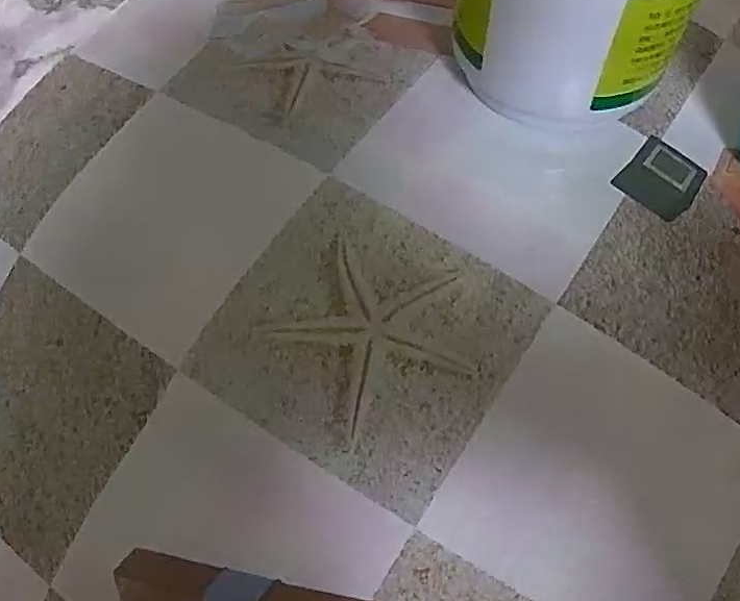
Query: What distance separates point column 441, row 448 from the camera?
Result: 0.136 metres
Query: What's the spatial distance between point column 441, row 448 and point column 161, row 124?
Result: 0.123 metres
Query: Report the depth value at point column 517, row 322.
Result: 0.146 metres
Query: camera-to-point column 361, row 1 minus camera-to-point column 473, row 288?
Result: 0.042 metres
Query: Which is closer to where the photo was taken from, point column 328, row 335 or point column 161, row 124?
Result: point column 328, row 335
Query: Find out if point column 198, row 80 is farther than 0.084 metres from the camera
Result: yes
